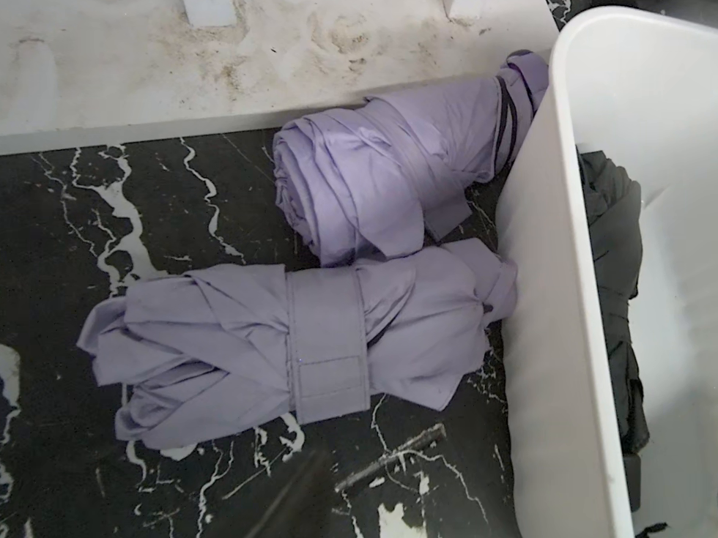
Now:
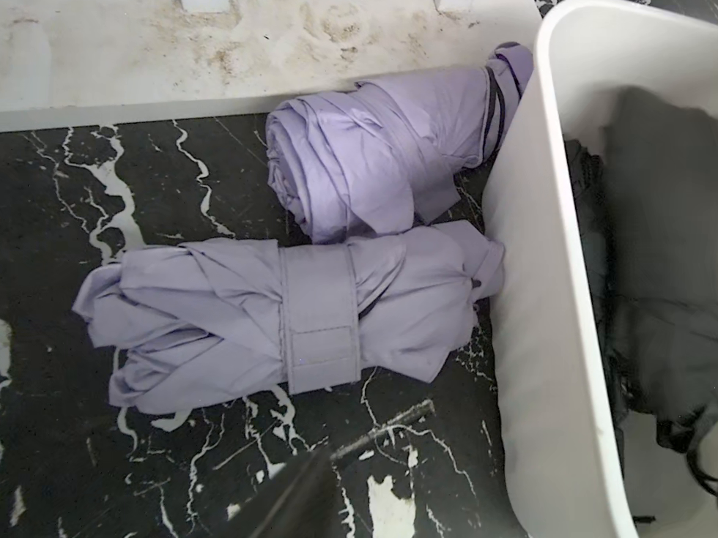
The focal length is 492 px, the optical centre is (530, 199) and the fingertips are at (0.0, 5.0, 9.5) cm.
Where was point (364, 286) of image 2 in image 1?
[373, 314]
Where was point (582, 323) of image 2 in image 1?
[592, 347]
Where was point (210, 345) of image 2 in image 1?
[216, 380]
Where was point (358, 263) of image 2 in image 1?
[367, 290]
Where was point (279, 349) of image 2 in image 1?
[286, 381]
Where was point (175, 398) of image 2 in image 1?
[182, 433]
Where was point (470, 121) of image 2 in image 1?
[481, 135]
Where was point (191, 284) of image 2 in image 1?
[196, 317]
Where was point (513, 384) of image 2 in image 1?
[524, 407]
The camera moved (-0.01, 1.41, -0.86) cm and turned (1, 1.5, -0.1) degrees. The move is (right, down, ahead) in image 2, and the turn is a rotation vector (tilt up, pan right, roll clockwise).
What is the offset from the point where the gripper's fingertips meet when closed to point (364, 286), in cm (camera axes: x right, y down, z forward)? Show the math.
Match in image 1: (373, 314)
Lens distortion: small
With the camera's turn undone = (373, 314) rotated by (-1, -1.5, 0.1) degrees = (358, 324)
Shift in y = 324 - 286 = 38 px
Pixels from centre = 324 - 199 = 125 px
Depth = (focal length · move down - pixels from centre · move ahead) / shift = (492 · 1.41 - 125 · (-0.86)) / 38 = (693.72 - (-107.5)) / 38 = 801.22 / 38 = 21.1 cm
Right of the camera ≈ -7.1 cm
Down from the camera ≈ 3.5 cm
Offset = (right, down, depth) - fingertips = (-7.1, 3.5, 21.1) - (0.0, 5.0, 9.5) = (-7.1, -1.5, 11.6) cm
Between the fingers? no
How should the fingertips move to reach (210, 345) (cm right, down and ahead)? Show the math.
Match in image 1: (216, 380)
Lens distortion: small
With the camera's turn undone = (216, 380) rotated by (-1, -1.5, 0.1) degrees = (195, 392)
Shift in y = 392 - 345 = 47 px
Pixels from centre = 392 - 199 = 193 px
Depth = (focal length · move down - pixels from centre · move ahead) / shift = (492 · 1.41 - 193 · (-0.86)) / 47 = (693.72 - (-165.98)) / 47 = 859.7 / 47 = 18.3 cm
Right of the camera ≈ -11.9 cm
Down from the camera ≈ 5.1 cm
Offset = (right, down, depth) - fingertips = (-11.9, 5.1, 18.3) - (0.0, 5.0, 9.5) = (-11.9, 0.1, 8.8) cm
Between the fingers? no
